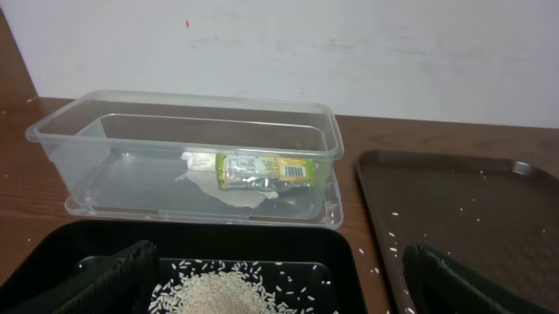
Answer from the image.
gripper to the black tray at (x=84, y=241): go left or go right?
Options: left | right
left
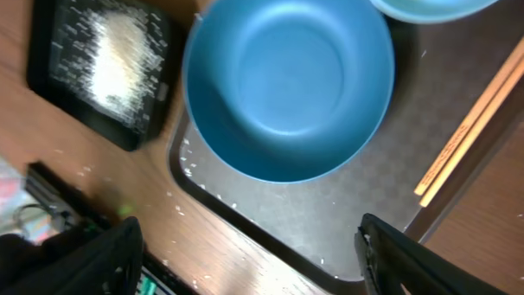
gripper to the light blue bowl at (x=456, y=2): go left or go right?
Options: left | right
right
